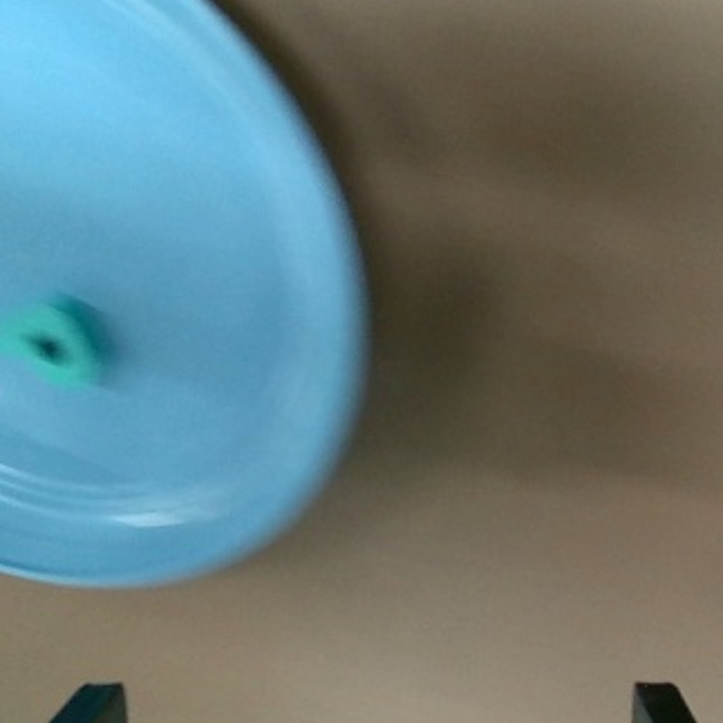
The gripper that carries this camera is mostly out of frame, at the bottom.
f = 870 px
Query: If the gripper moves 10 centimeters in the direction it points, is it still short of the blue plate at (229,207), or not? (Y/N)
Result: N
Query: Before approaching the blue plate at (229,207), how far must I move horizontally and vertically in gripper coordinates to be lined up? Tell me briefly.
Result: It's 43 millimeters to the left and 100 millimeters up.
